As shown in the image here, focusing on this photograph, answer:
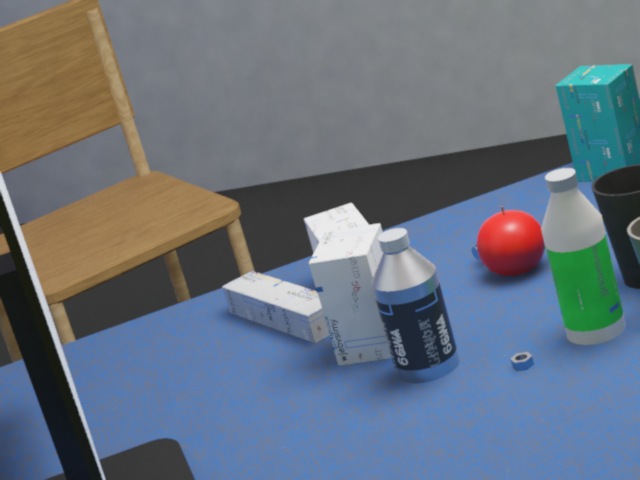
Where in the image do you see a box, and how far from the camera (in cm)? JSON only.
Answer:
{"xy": [277, 305], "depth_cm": 202.9}

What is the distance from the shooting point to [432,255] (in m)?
2.136

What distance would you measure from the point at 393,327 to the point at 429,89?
2.909 m

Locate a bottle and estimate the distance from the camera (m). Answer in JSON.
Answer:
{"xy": [580, 263], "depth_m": 1.782}

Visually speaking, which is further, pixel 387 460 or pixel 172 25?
pixel 172 25

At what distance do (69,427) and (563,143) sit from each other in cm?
305.5

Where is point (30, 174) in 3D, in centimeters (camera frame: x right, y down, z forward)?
(-81.5, -18.4, 507.3)

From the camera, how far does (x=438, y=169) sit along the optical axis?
183.19 inches

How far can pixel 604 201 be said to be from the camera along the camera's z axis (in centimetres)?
186.8

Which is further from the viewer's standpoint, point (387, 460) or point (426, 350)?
point (426, 350)

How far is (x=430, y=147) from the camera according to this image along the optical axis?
4.751m

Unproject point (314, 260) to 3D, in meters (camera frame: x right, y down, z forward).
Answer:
(-0.006, 0.021, 1.883)

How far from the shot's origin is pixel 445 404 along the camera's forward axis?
5.842 ft

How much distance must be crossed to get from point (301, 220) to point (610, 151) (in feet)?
7.972

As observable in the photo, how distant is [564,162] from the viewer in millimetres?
4461

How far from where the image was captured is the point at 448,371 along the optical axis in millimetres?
1839

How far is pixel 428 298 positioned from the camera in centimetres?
180.9

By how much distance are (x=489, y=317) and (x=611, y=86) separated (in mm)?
373

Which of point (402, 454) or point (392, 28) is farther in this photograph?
point (392, 28)
